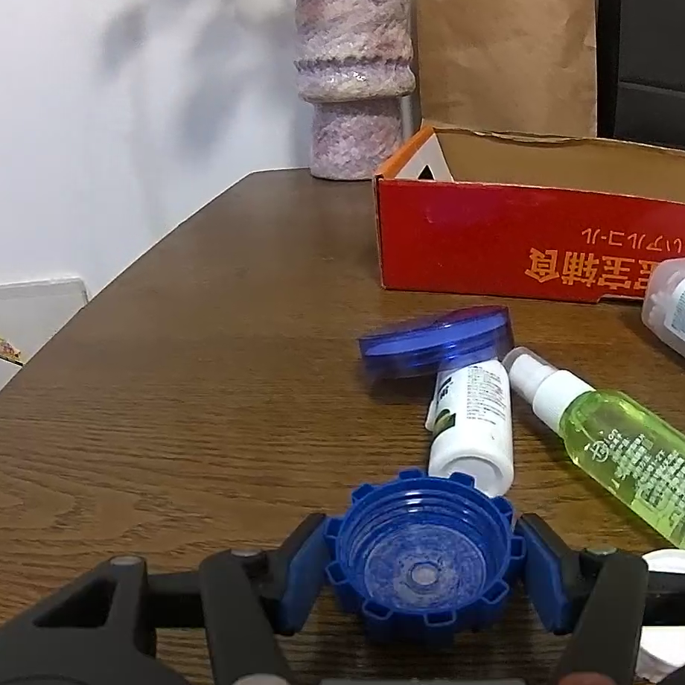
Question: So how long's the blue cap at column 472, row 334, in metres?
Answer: Approximately 0.063 metres

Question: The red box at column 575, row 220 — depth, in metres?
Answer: Approximately 0.290 metres

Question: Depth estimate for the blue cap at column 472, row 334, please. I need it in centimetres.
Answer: Approximately 22.1 centimetres

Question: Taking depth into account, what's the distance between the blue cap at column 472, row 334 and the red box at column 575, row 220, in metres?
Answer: Approximately 0.119 metres

